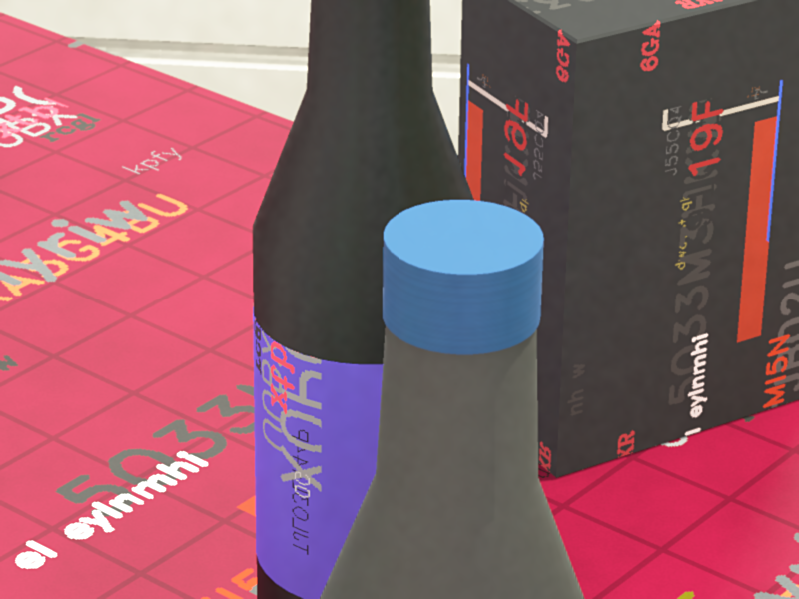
> Taking depth into account, what's the distance between the surface at <476, 224> and the surface at <396, 275>? Reply in plain English.
Straight-line distance, the surface at <476, 224> to the surface at <396, 275>: 0.8 inches.
> Taking depth into account, what's the distance between the surface at <722, 231> and the surface at <53, 353>? Reply in plain English.
Straight-line distance, the surface at <722, 231> to the surface at <53, 353>: 9.1 inches.
> Taking depth into account, what's the distance between the surface at <449, 38> and the surface at <781, 242>? Reply in plain English.
Straight-line distance, the surface at <449, 38> to the surface at <781, 242>: 29.1 inches.
> Does the surface at <449, 38> appear closer to the camera than the surface at <722, 231> in this picture? Write 1 for yes and 0 for no.
0
> Which is closer to the camera if you compare the surface at <683, 182> and the surface at <396, 275>? Answer in a sentence.
Of the surface at <683, 182> and the surface at <396, 275>, nearest the camera position is the surface at <396, 275>.
